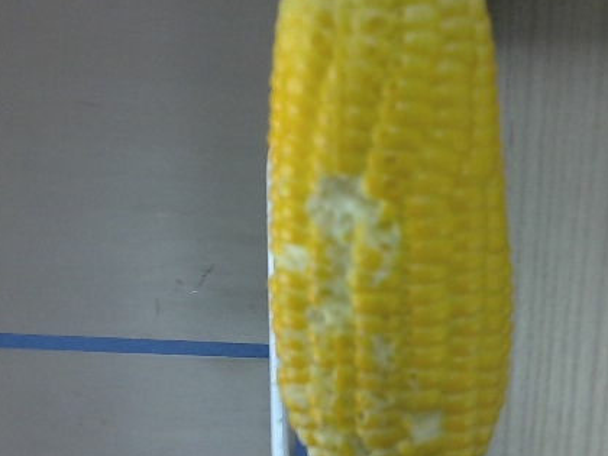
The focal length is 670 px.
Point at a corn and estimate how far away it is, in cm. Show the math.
Location: (390, 280)
Endpoints: (269, 242), (505, 237)
Size in the image = √((505 − 269)² + (242 − 237)²) = 236 px
Actual size ≈ 4.3 cm
Depth = focal length × actual size ÷ size in the image = 670 × 4.3 ÷ 236 = 12.2 cm
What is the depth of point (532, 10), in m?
0.30
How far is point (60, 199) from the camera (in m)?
0.42
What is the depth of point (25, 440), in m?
0.45
